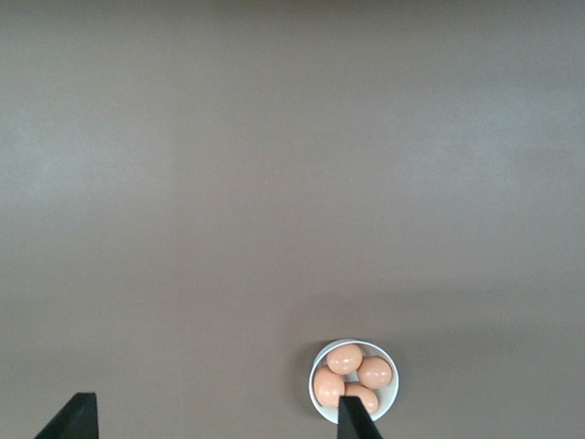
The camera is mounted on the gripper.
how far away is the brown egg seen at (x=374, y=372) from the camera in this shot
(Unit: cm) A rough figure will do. 53 cm.
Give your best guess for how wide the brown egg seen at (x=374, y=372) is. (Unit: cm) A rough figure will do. 4 cm.
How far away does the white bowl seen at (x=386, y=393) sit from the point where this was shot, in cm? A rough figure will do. 54 cm.
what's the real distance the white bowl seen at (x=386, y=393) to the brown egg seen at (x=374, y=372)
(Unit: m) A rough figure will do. 0.04 m.
